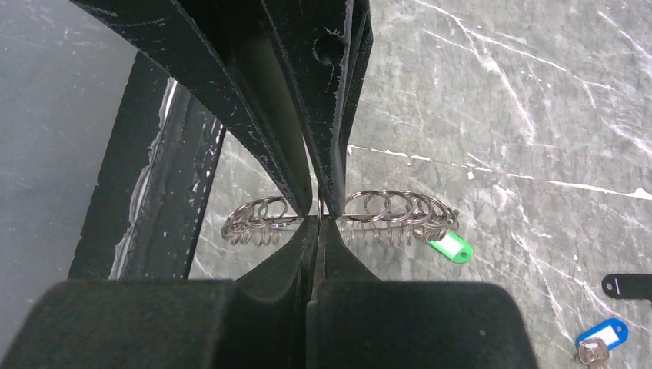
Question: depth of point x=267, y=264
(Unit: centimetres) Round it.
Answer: 9

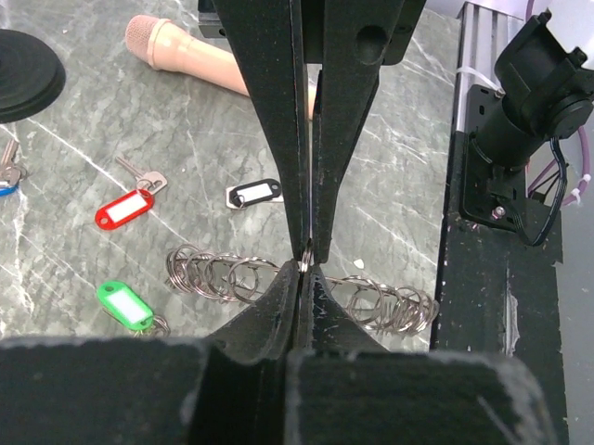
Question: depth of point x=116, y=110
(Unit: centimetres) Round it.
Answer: 40

